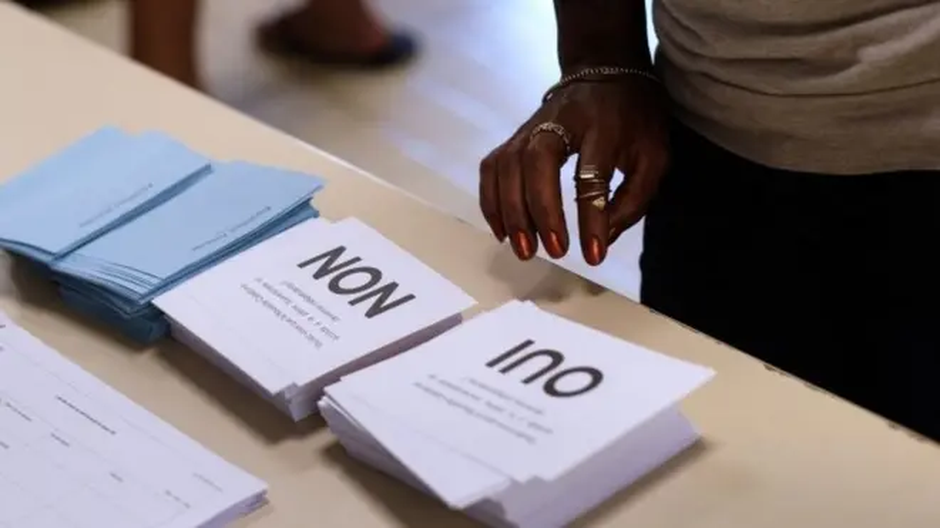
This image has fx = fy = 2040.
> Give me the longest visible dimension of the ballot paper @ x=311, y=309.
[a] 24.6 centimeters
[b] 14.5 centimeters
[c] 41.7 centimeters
b
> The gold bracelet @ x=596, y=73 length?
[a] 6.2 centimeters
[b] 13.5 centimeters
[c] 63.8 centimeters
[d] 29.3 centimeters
a
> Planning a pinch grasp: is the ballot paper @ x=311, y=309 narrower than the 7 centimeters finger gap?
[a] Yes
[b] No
b
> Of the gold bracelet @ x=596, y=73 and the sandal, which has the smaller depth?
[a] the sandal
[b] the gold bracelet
b
